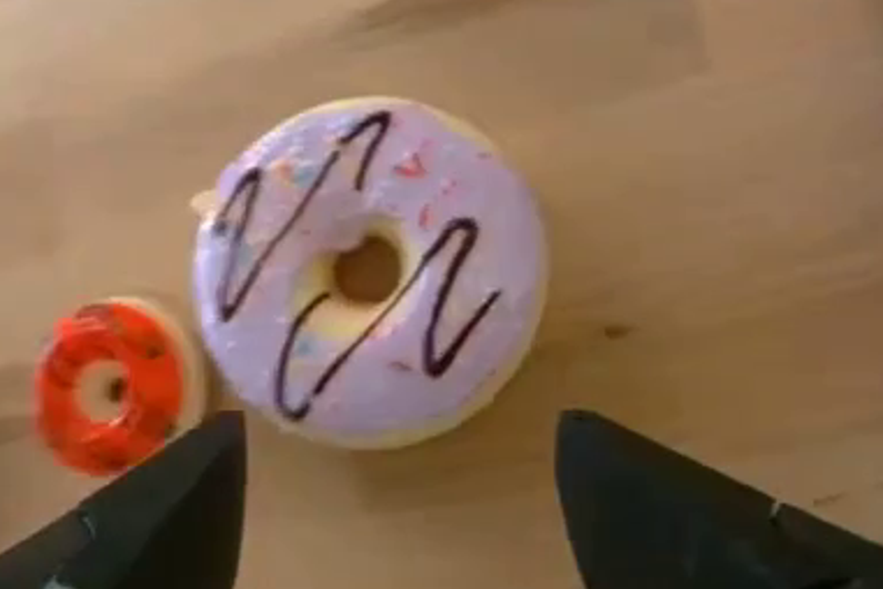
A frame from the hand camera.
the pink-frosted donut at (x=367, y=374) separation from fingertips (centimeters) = 5
